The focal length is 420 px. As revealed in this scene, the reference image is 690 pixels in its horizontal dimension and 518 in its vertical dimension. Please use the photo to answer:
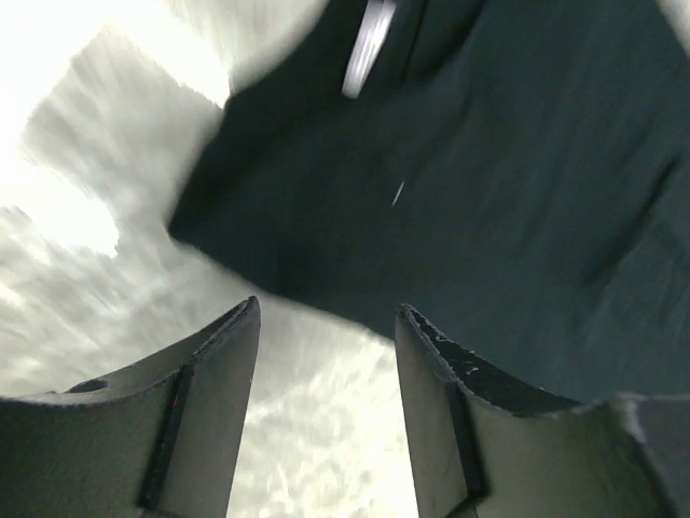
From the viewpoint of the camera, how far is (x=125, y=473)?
0.06 m

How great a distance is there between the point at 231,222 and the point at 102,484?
160 millimetres

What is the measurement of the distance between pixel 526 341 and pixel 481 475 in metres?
0.30

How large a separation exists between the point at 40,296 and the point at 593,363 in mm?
420

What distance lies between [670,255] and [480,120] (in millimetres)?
256

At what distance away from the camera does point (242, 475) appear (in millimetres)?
275

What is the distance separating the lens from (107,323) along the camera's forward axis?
0.687ft

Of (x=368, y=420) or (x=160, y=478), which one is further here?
(x=368, y=420)

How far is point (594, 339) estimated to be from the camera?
14.48 inches

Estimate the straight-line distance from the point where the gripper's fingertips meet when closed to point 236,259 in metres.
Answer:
0.09

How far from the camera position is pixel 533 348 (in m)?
0.34

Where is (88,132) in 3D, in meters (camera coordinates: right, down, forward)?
(-0.109, -0.056, 0.179)

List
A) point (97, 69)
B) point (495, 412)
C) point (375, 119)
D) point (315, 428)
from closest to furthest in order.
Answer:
point (495, 412)
point (97, 69)
point (375, 119)
point (315, 428)

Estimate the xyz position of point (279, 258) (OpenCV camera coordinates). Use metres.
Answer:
(-0.034, -0.002, 0.226)

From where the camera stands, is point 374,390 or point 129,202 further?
point 374,390

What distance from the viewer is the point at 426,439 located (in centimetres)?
9.6

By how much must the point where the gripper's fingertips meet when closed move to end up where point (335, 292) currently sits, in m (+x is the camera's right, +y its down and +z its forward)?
(0.001, 0.001, 0.098)

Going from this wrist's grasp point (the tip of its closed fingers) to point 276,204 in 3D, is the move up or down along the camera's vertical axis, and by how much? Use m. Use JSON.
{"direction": "up", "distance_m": 0.047}

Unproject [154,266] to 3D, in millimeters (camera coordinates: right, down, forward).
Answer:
(-94, 2, 209)

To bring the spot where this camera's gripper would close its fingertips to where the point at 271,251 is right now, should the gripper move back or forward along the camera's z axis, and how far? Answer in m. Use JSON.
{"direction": "forward", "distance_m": 0.074}

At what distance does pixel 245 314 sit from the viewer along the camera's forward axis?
128 mm

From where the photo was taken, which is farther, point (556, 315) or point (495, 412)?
point (556, 315)

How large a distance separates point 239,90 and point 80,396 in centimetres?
16.6

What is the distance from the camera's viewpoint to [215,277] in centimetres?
22.3

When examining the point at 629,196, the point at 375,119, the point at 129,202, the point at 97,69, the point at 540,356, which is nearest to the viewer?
the point at 97,69

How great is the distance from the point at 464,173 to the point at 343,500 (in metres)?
0.26

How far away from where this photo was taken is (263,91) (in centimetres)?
19.9
